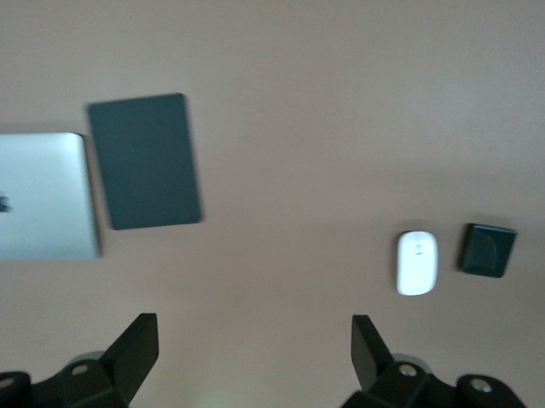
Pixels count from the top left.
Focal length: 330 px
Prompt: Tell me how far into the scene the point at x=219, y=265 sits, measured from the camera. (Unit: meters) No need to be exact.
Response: ~0.56 m

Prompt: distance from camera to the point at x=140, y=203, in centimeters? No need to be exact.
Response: ~54 cm

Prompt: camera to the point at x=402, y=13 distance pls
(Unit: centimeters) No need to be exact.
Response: ~48 cm

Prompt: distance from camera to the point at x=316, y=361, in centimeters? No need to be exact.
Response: ~60 cm

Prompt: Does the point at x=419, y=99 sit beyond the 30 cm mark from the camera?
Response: Yep

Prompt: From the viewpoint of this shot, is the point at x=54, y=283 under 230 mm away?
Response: Nope

